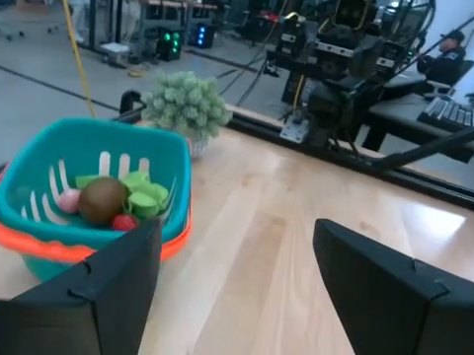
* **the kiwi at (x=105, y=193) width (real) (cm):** 5.6
